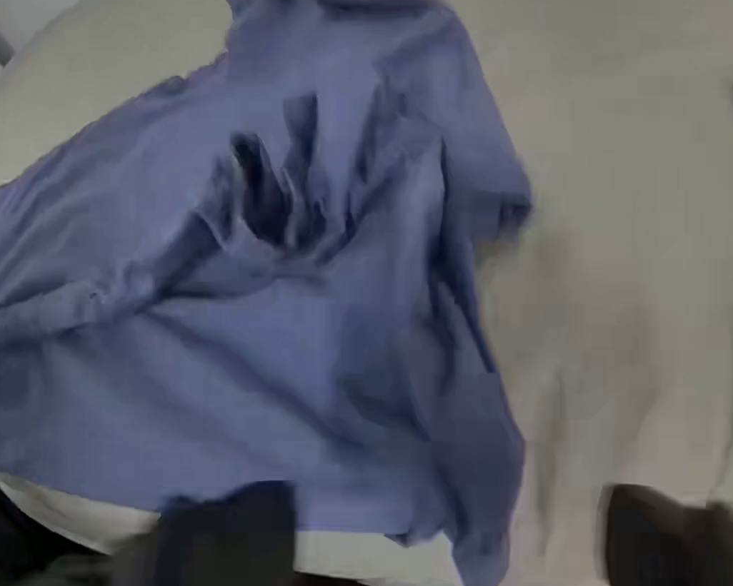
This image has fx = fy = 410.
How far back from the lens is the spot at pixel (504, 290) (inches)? I'd estimate 7.0 in.
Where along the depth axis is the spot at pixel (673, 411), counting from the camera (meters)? The camera is 0.136 m from the spot at pixel (673, 411).
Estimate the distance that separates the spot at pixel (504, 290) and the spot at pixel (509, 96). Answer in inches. It's about 4.9 in.
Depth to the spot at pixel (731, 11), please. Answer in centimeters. Depth: 18.6 cm.
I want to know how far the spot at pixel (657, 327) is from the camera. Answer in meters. About 0.150 m.
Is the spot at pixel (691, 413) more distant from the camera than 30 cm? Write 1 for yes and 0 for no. 0
